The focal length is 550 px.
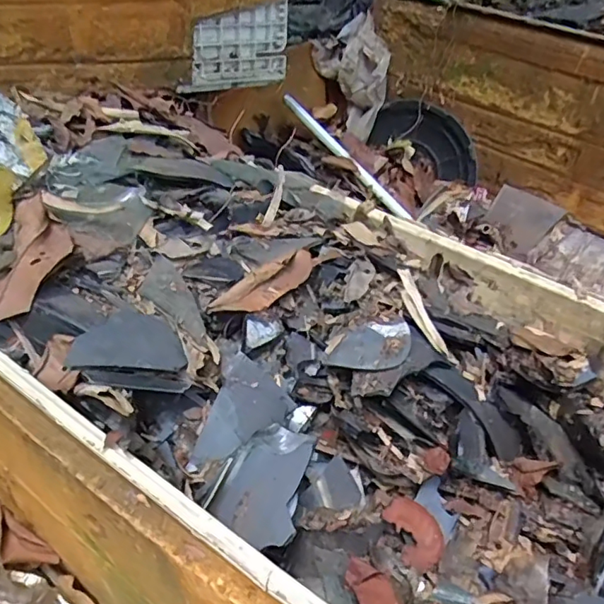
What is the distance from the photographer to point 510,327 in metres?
0.693

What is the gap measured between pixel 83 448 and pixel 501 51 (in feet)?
4.068

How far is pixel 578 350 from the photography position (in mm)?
678

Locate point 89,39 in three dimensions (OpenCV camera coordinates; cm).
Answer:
(-35.2, -43.3, 90.6)

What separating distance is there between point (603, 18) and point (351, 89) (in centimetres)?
57.5

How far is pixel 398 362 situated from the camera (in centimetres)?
60.7

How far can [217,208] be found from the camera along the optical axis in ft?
2.326

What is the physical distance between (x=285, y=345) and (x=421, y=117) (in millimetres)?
1004

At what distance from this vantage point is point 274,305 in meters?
0.635

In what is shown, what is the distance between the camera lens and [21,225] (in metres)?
0.593

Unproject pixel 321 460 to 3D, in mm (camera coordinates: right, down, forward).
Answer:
(22, 180, 619)

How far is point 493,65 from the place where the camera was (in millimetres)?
1284

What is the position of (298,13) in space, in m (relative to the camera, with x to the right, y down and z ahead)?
(-0.010, -0.761, 1.465)

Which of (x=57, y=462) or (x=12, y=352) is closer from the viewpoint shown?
(x=57, y=462)

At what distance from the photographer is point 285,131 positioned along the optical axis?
143.5 centimetres

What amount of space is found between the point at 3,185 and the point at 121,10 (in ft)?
1.417

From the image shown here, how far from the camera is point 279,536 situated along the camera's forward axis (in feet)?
1.543

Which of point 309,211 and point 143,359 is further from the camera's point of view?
point 309,211

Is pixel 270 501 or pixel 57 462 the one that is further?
pixel 270 501

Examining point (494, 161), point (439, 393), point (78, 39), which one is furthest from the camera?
point (494, 161)

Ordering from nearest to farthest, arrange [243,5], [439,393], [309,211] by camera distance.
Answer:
[439,393]
[309,211]
[243,5]

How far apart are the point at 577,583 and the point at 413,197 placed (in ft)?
3.369

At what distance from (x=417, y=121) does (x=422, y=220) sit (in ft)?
0.842
